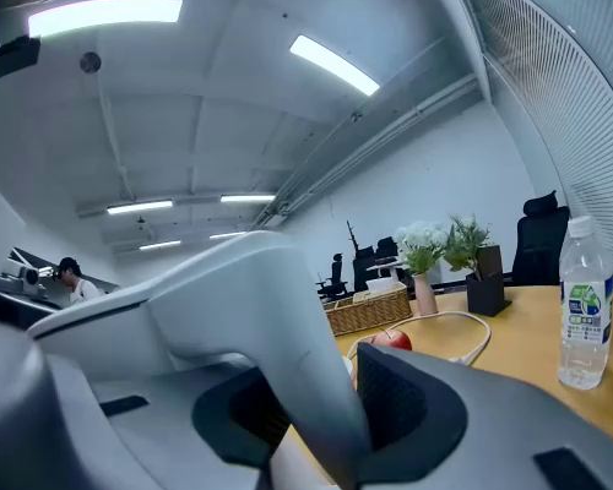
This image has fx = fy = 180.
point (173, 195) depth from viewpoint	4.10 m.
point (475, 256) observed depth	0.38 m.
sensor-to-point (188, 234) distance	5.45 m.
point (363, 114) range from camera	2.33 m.
